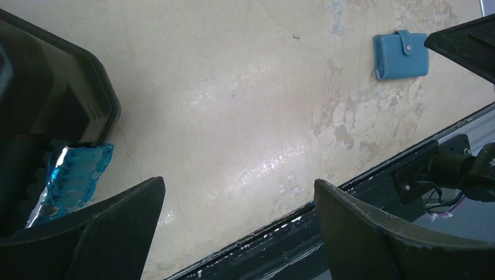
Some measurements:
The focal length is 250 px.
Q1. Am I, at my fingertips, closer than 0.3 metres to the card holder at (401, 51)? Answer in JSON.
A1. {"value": false}

